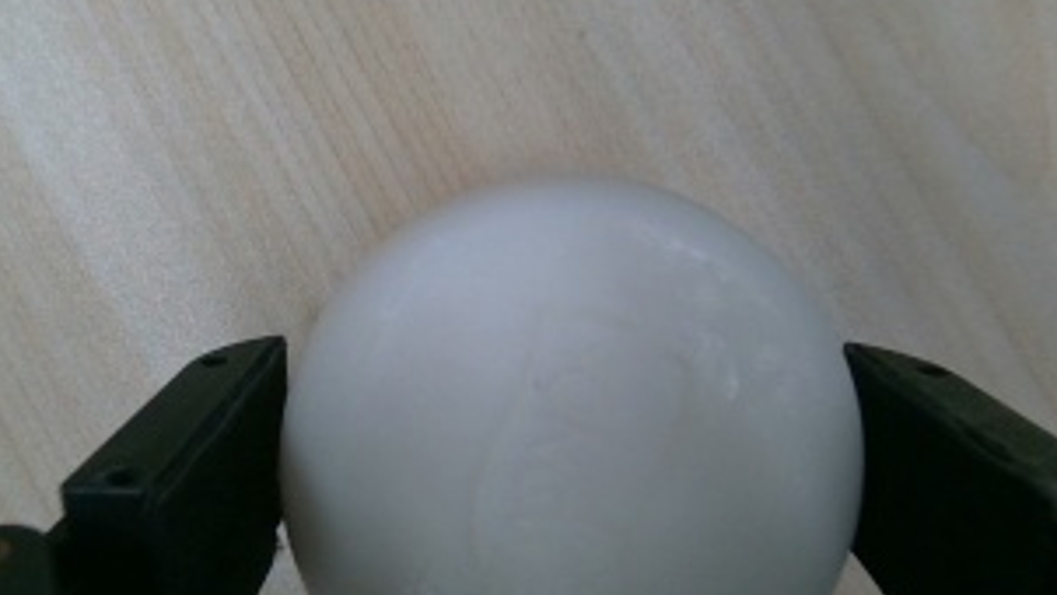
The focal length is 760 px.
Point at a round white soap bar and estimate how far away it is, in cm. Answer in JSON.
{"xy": [572, 463], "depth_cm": 7.1}
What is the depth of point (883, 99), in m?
0.113
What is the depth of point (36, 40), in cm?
10.7
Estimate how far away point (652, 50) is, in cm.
11.1
